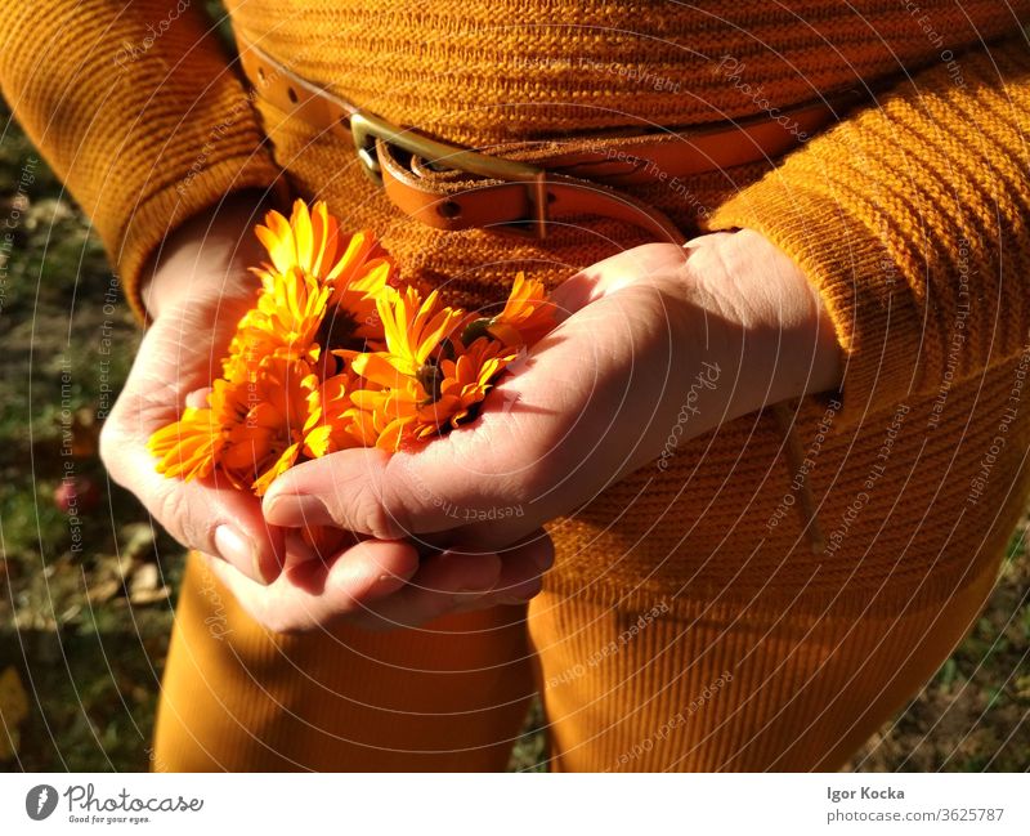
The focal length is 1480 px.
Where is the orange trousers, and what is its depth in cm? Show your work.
Location: (559, 658)
Endpoints: (160, 703), (939, 665)
Apparent span = √((939 − 160)² + (703 − 665)²) = 780 px
True span ≈ 38.0 cm
Distance from the camera = focal length × true span / apparent span = 1480 × 38.0 / 780 = 72.1 cm
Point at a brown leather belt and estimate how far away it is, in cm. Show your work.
Location: (533, 162)
Endpoints: (255, 90), (852, 106)
Apparent span = √((852 − 255)² + (106 − 90)²) = 597 px
True span ≈ 23.5 cm
Distance from the camera = focal length × true span / apparent span = 1480 × 23.5 / 597 = 58.3 cm
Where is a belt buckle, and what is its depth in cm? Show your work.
Location: (453, 161)
Endpoints: (348, 120), (546, 200)
Apparent span = √((546 − 348)² + (200 − 120)²) = 214 px
True span ≈ 8.4 cm
Distance from the camera = focal length × true span / apparent span = 1480 × 8.4 / 214 = 58.1 cm
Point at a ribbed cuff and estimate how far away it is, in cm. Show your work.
Location: (841, 285)
Endpoints: (769, 174), (910, 390)
Apparent span = √((910 − 769)² + (390 − 174)²) = 258 px
True span ≈ 9.5 cm
Distance from the camera = focal length × true span / apparent span = 1480 × 9.5 / 258 = 54.5 cm
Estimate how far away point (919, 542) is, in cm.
64.7
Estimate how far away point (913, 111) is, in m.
0.562
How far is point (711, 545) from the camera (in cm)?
63.1
